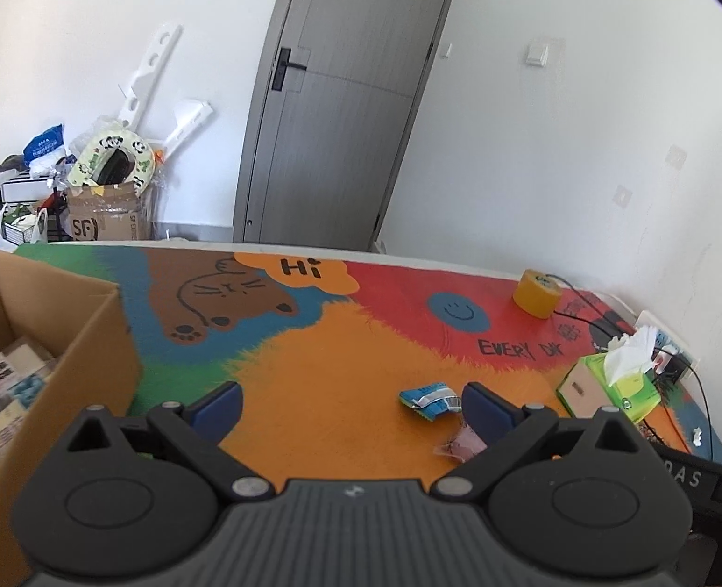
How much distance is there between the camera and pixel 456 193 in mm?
1388

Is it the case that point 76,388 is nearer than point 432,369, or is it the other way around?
point 76,388

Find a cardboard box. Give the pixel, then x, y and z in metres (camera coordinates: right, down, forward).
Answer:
[91, 359], at (-0.144, 0.034, 0.143)

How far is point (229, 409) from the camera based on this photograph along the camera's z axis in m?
0.121

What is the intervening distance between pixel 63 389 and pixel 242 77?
170.6 cm

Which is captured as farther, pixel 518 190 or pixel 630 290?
pixel 518 190

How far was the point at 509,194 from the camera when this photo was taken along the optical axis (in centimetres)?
109.3

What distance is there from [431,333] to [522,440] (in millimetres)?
327

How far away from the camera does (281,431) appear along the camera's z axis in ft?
0.794

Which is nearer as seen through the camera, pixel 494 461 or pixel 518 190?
pixel 494 461

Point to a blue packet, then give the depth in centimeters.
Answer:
(427,400), 27.4 centimeters

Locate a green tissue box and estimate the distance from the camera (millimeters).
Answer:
(613, 391), 289 millimeters

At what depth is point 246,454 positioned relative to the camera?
216 mm

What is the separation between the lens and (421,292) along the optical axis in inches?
18.65

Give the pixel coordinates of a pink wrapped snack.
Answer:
(462, 446)

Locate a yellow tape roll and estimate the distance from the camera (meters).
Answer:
(537,294), 0.505 meters

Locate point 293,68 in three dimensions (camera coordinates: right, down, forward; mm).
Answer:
(-322, -1094, 1417)

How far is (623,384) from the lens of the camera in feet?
0.969

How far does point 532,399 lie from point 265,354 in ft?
0.945

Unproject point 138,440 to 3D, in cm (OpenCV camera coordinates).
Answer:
(-6.4, 4.2, 7.9)

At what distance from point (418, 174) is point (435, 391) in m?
1.570

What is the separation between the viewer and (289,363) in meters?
0.302
